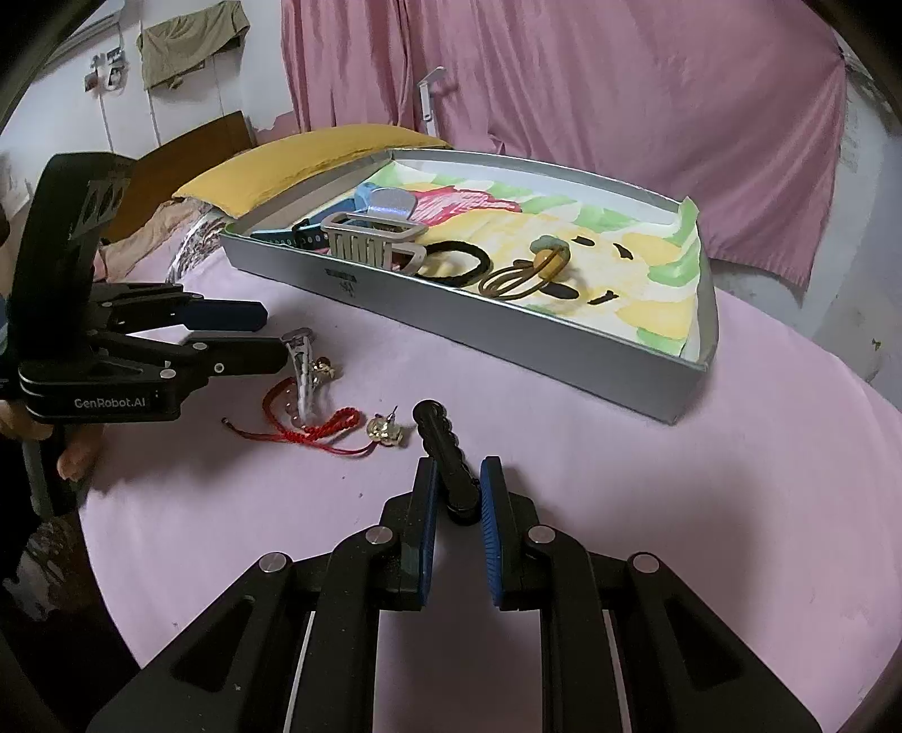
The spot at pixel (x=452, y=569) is 0.000 m above the tabletop.
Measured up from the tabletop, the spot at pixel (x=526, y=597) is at 0.045 m.
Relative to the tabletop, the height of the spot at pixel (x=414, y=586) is 0.050 m.
